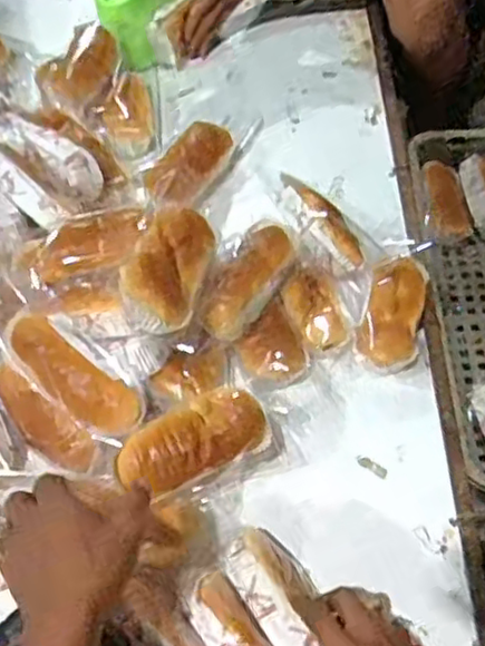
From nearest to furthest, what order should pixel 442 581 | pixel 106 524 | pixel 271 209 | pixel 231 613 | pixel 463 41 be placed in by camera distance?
pixel 106 524 → pixel 231 613 → pixel 442 581 → pixel 271 209 → pixel 463 41

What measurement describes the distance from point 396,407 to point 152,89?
0.58m

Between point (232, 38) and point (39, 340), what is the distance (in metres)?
0.65

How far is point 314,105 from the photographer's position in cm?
104.5

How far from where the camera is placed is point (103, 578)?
0.45 meters

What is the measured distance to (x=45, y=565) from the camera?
44.5 centimetres

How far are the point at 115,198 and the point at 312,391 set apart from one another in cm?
32.9

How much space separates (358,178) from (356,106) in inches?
5.78

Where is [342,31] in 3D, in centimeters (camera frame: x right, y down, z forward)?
(15.4, -43.3, 113.8)

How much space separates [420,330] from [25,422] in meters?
0.42

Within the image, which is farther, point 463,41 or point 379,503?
point 463,41

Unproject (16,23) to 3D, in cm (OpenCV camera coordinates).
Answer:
(-33.8, -44.8, 121.2)

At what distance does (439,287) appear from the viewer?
104.9cm

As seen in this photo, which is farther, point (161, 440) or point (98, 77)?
point (98, 77)

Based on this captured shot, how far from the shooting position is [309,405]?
740mm

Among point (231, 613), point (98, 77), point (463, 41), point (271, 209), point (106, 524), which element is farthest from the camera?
point (463, 41)

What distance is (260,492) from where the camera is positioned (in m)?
0.70

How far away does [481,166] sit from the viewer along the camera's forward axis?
109.2 cm

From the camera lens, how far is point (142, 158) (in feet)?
3.11

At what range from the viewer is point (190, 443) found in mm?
648

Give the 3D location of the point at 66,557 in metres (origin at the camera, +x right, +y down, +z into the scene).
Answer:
(-0.108, 0.145, 0.445)

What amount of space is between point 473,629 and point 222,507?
0.845 ft

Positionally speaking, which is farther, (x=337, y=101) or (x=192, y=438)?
(x=337, y=101)
